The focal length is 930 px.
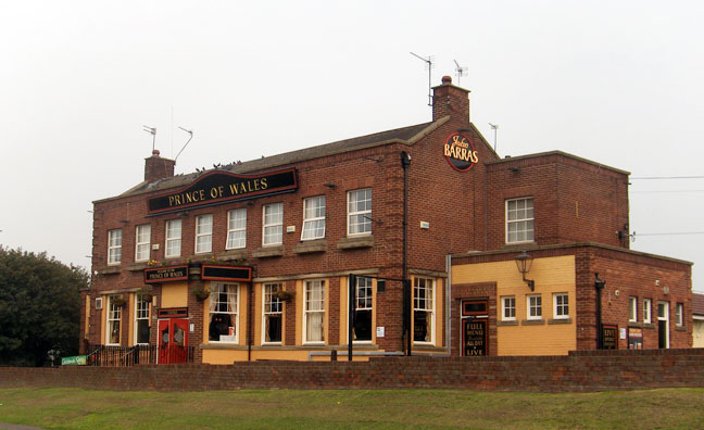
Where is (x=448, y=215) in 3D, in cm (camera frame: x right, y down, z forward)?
(313, 2, 3028)

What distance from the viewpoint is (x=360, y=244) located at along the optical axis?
29.2m

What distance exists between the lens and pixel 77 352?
47656 mm

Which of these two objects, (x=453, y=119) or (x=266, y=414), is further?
(x=453, y=119)

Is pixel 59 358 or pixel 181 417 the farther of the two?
pixel 59 358

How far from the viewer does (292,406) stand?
2012 centimetres

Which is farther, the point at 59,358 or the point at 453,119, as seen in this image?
the point at 59,358

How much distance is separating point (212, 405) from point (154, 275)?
13.8 metres

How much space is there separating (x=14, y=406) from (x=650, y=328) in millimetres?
18980

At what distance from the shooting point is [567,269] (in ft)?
86.2

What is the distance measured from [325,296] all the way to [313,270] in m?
0.99

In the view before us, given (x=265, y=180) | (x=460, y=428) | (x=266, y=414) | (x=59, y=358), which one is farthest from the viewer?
(x=59, y=358)

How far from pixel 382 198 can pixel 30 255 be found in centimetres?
2373

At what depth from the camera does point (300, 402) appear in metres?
20.6

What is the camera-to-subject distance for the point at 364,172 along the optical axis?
2966cm

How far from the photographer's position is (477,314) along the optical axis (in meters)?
28.7

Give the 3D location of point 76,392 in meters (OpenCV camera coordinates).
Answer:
(-8.77, 5.66, 29.58)

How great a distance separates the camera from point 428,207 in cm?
2956

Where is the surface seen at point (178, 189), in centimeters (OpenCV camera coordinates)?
(-669, -99, 3588)

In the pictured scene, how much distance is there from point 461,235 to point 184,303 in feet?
34.8

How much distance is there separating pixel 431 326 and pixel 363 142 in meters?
7.72

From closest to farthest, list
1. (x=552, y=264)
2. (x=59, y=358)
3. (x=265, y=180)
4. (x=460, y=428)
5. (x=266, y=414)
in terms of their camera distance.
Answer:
1. (x=460, y=428)
2. (x=266, y=414)
3. (x=552, y=264)
4. (x=265, y=180)
5. (x=59, y=358)

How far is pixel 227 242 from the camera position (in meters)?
34.3
